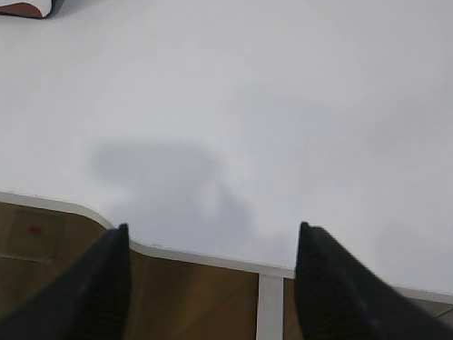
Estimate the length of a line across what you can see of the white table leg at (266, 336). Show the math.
Physical span ≈ 6.8 cm
Edge pixels: (256, 336), (283, 337)
Span in pixels = √((283 - 256)² + (337 - 336)²) = 27 px
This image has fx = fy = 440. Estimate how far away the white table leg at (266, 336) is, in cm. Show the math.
Distance from the camera = focal length · physical span / span in pixels = 440 · 6.8 / 27 = 110.8 cm
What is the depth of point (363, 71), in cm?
49.1
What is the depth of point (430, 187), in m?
0.419
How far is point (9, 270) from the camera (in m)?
1.120
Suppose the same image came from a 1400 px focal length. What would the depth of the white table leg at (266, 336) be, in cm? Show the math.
Distance from the camera = focal length · physical span / span in pixels = 1400 · 6.8 / 27 = 352.6 cm
